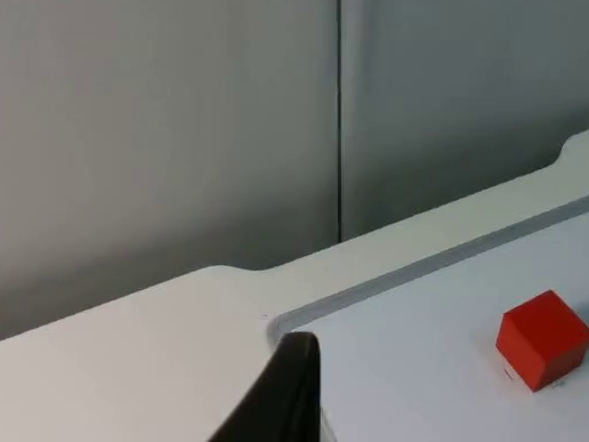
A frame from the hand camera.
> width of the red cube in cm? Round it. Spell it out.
Seven centimetres.
